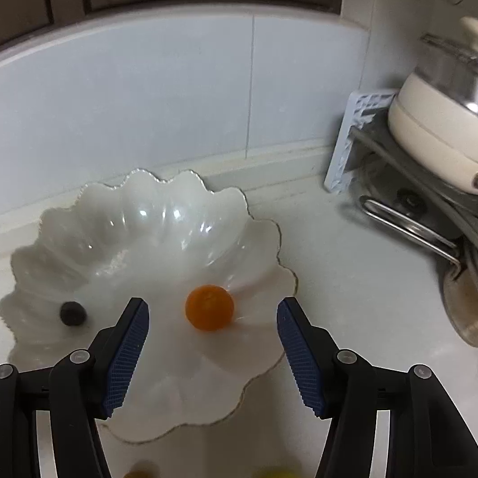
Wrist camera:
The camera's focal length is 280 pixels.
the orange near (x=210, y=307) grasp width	4.8 centimetres
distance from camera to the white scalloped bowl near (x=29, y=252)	25.7 centimetres
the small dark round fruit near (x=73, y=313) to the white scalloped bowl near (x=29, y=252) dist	8.5 centimetres
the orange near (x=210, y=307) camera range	24.3 centimetres
